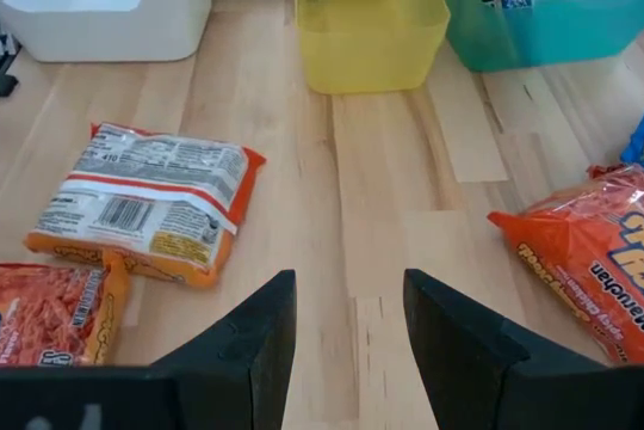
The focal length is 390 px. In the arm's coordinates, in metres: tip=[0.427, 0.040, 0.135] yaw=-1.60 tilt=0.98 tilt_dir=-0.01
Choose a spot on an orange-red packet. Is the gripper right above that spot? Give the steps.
Orange-red packet: at (608, 239)
Spot straight below the gripper: (344, 389)
Gap right in the picture ~ 0.156 m
Gap up in the picture ~ 0.071 m
Picture right, in the arm's axes = (cos(yaw), sin(yaw)) = (cos(-1.60), sin(-1.60)) = (-0.029, -1.000)
Picture up, in the arm's axes = (-sin(yaw), cos(yaw)) = (1.000, -0.029)
Move = gap right * picture right + gap up * picture up = 0.156 * (-0.029, -1.000) + 0.071 * (1.000, -0.029) = (0.066, -0.158) m
New position = tip + move = (0.427, 0.040) + (0.066, -0.158) = (0.493, -0.118) m
Distance to move = sqrt(0.066**2 + (-0.158)**2) = 0.171 m
Lined up (within 0.02 m)? 0.171 >= 0.02, so no
